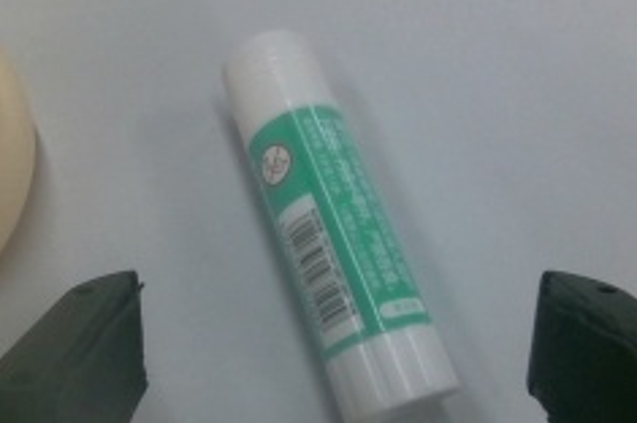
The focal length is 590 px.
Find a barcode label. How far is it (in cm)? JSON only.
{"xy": [329, 299], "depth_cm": 12.3}
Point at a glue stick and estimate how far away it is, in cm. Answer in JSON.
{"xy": [370, 318], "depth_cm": 11.9}
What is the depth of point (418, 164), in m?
0.160
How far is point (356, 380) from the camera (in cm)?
11.8
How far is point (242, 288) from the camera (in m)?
0.148
